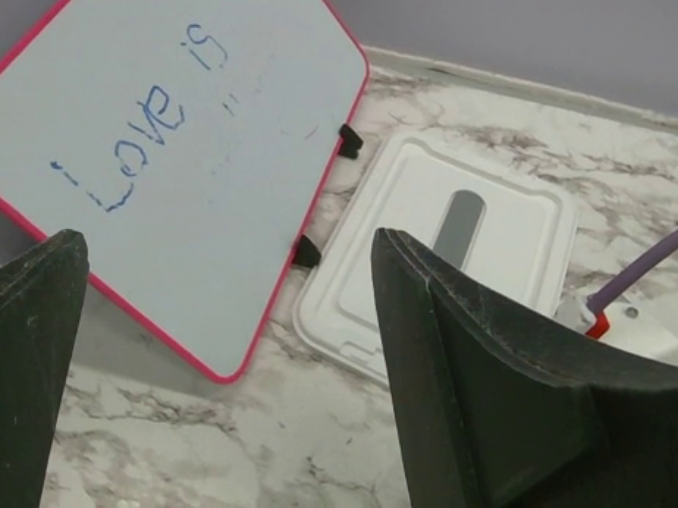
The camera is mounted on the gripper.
| the whiteboard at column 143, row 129 along-axis offset from the jaw tips | 0.26 m |
| the whiteboard offset left or right of the gripper | left 0.09 m |
